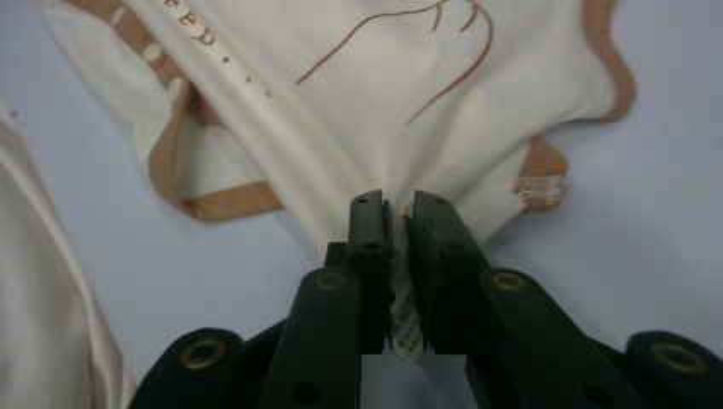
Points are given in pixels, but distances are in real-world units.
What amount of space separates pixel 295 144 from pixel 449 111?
4.6cm

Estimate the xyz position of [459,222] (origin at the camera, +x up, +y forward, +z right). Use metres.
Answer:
(-0.004, 0.083, 0.022)

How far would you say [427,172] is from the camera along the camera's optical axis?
10.3cm

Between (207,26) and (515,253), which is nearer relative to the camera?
(515,253)

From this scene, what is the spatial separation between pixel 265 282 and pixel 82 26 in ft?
0.484

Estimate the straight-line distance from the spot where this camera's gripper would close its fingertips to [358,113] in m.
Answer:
0.036

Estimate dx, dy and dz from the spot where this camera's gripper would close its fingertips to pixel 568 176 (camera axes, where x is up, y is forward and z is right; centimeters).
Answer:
(1.5, 0.6, 5.8)

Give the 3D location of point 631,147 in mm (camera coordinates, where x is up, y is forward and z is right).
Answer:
(18, 120, 88)

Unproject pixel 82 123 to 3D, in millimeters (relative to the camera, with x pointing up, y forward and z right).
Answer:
(32, 145, -109)

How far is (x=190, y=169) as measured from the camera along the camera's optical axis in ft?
0.423

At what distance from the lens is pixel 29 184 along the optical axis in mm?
154

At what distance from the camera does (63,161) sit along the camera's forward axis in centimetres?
13.9

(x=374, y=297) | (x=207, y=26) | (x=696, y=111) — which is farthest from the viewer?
(x=207, y=26)

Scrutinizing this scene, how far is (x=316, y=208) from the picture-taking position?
0.099 metres

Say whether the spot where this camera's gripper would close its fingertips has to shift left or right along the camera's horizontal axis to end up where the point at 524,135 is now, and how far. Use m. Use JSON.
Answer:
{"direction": "right", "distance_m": 0.036}

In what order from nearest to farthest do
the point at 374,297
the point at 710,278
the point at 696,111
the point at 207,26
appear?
the point at 374,297 → the point at 710,278 → the point at 696,111 → the point at 207,26

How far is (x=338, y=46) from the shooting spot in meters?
0.126

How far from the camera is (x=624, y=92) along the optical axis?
0.412ft

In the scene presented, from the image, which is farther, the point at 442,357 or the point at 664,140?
the point at 664,140

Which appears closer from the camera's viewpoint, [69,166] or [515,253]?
[515,253]

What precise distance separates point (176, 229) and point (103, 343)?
0.203 ft

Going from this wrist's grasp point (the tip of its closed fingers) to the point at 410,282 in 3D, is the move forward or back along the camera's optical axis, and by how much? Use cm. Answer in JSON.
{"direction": "back", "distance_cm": 2.2}

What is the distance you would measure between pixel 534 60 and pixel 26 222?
0.201 m

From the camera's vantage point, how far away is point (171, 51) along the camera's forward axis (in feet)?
0.475

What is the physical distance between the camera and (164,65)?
0.480 ft

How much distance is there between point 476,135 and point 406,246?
0.122 ft

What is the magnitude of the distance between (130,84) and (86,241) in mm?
64
